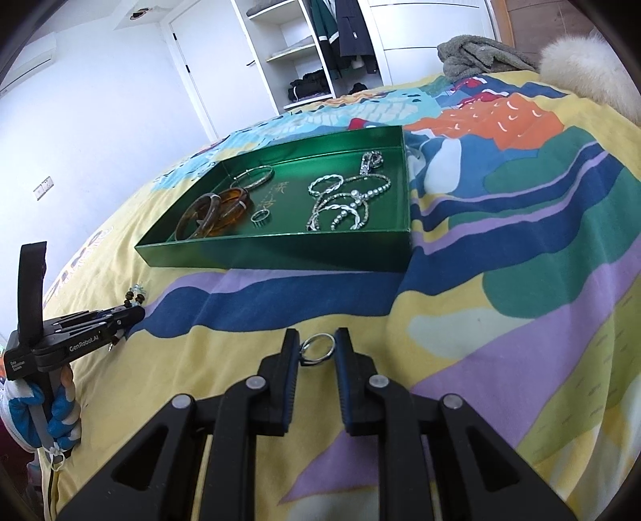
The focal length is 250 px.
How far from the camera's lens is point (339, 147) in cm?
30.8

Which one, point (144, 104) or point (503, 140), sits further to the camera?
point (144, 104)

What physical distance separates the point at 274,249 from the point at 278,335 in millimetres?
59

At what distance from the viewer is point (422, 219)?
0.541 feet

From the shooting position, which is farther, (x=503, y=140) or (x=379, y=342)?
(x=503, y=140)

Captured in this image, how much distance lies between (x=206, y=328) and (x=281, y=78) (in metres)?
1.82

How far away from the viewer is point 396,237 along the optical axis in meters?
0.13

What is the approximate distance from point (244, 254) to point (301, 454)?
0.469 ft

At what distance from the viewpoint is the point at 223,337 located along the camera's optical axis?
15.4 centimetres

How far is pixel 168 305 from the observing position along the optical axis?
0.19 metres

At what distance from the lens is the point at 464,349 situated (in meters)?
0.09

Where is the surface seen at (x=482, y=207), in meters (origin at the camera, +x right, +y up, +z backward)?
(0.122, 0.046, -0.148)

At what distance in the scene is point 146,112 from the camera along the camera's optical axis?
4.772 feet

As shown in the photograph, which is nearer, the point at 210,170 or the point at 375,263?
the point at 375,263

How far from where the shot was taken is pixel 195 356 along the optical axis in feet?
0.49

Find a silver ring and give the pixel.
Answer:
(318, 348)

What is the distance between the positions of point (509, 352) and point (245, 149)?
594 mm

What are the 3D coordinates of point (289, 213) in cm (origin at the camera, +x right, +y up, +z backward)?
(-2.7, 5.6, -23.6)
